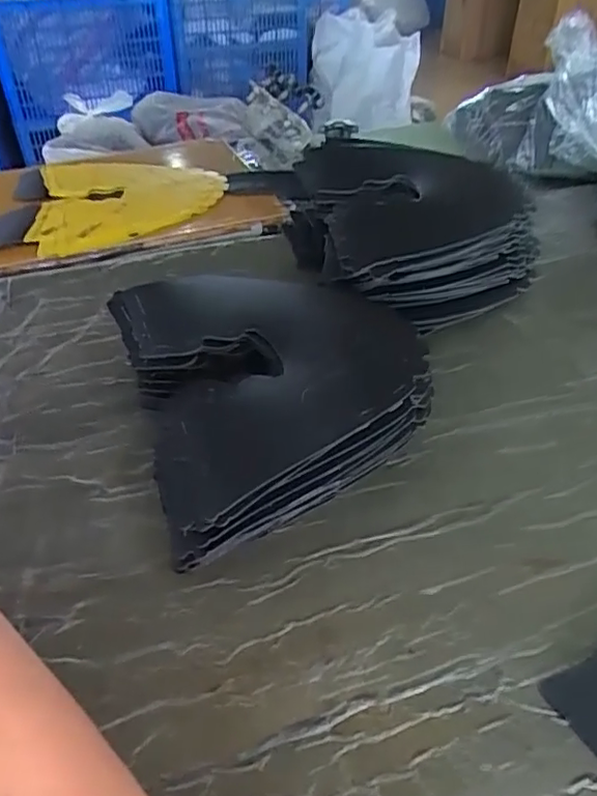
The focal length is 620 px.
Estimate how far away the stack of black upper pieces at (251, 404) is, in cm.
50.2
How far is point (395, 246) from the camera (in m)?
0.654
